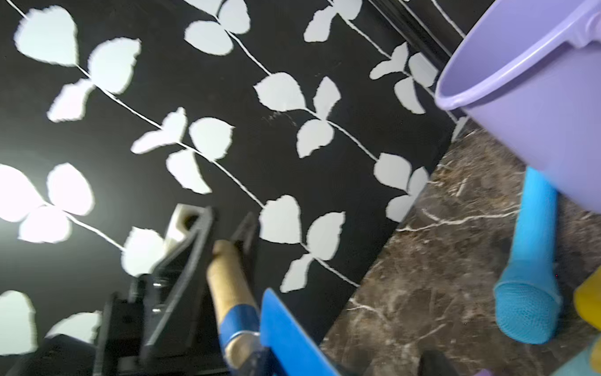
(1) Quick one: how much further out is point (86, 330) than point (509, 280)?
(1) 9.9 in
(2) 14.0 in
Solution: 2
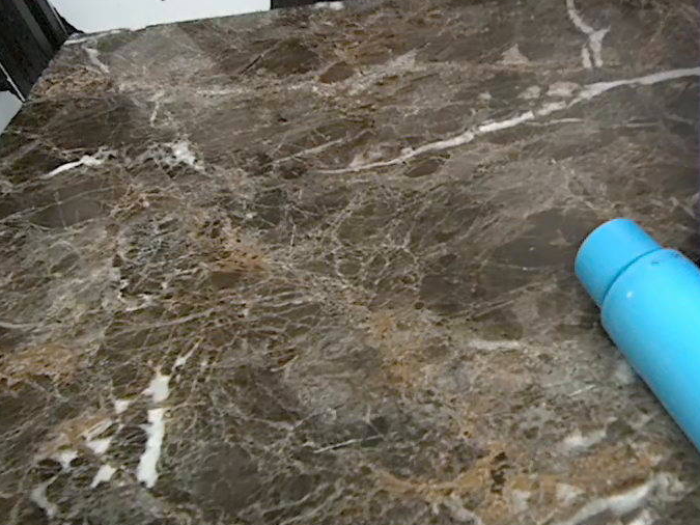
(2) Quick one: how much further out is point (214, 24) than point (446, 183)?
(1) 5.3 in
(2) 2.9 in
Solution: 1
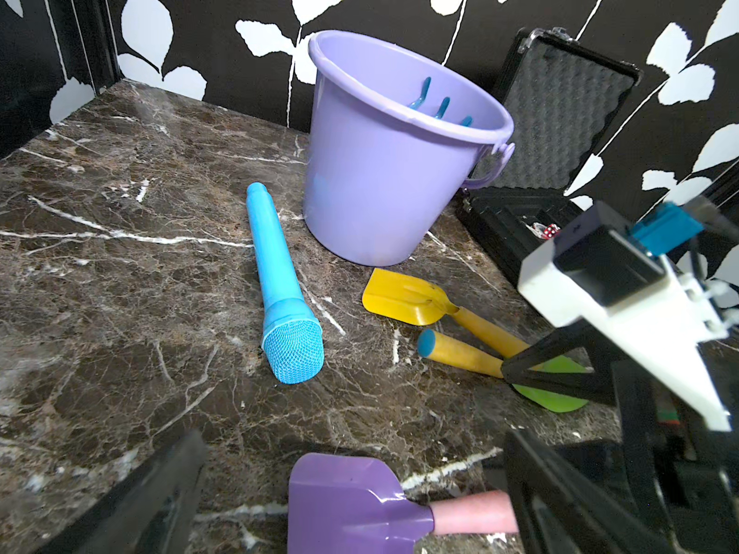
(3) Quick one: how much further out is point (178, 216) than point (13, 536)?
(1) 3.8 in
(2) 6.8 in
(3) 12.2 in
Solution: 2
